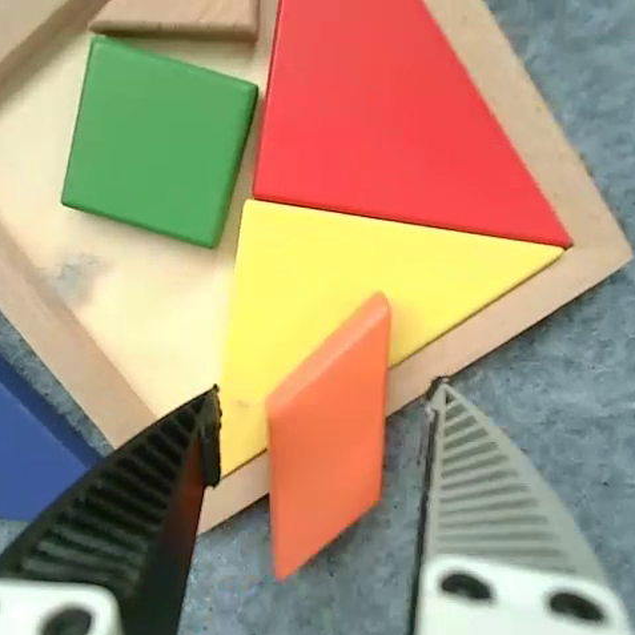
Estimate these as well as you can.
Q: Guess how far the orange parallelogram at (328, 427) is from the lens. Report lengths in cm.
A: 13.0 centimeters.
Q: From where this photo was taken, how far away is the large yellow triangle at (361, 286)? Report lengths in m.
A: 0.130 meters.
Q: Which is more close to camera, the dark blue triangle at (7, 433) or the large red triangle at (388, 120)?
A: The large red triangle.
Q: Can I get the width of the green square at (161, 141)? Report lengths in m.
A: 0.035 meters.
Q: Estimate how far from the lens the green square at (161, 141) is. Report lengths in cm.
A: 12.6 centimeters.
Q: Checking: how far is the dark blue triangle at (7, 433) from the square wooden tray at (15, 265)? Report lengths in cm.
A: 4.1 centimeters.
